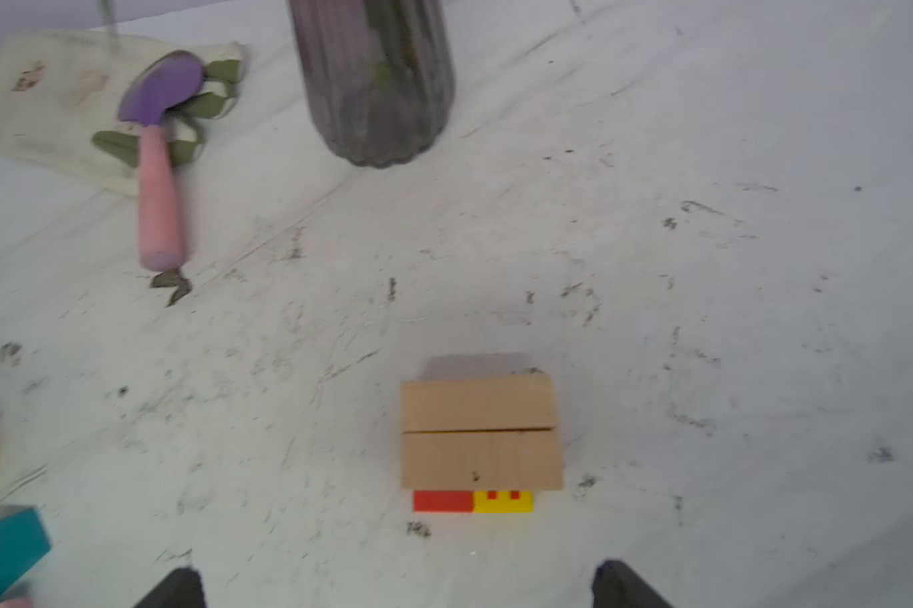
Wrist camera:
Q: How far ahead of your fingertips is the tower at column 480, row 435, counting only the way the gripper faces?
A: Roughly 4.4 inches ahead of the tips.
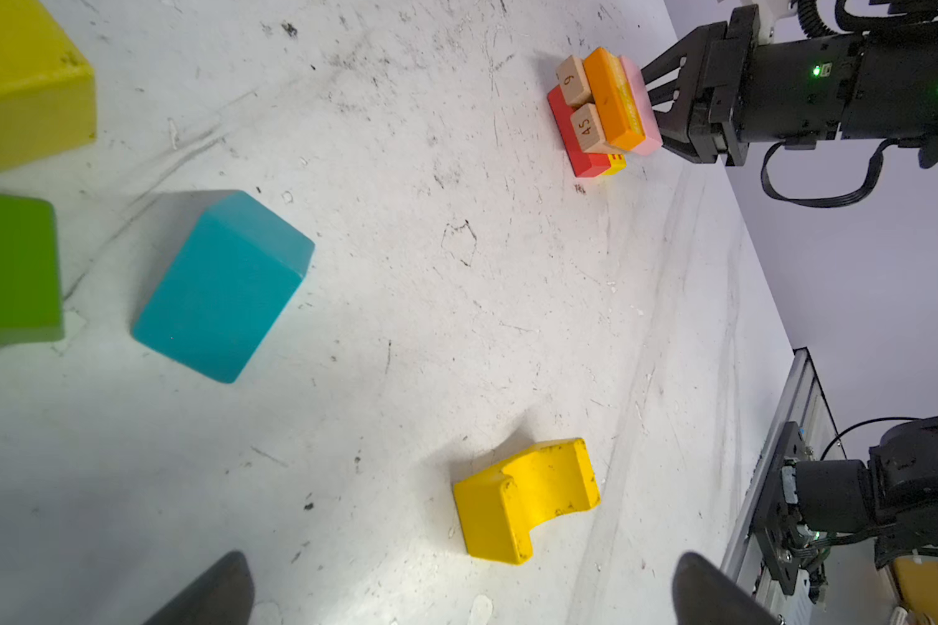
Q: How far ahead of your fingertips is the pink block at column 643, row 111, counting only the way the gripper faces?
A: Roughly 10.3 inches ahead of the tips.
